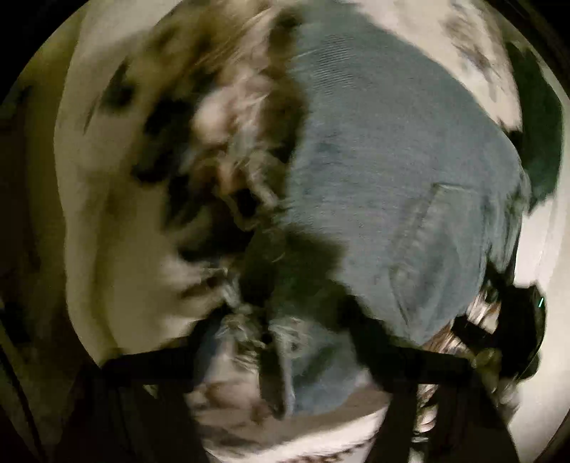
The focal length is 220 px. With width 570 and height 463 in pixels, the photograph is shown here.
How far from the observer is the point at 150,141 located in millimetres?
145

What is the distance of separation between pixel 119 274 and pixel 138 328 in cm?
7.2

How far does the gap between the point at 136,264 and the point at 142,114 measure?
0.454 feet

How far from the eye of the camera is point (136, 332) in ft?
0.641

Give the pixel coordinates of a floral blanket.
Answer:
(475, 44)

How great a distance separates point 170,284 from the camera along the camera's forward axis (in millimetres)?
195

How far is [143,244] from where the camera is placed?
0.172m

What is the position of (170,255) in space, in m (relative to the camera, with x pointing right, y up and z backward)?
(-0.108, -0.015, -0.186)

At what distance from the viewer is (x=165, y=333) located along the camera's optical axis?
211mm

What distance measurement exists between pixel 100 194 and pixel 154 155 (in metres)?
0.063

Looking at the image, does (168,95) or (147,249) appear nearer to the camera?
(168,95)

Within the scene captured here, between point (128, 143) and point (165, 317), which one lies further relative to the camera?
point (165, 317)

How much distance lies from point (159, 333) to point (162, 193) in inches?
6.34

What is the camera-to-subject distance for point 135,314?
0.189m

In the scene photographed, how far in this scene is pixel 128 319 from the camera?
186mm

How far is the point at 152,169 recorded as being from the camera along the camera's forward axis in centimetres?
15.5

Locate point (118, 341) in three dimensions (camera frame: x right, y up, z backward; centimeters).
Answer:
(-20.2, -12.4, -18.6)

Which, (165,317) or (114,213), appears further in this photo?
(165,317)
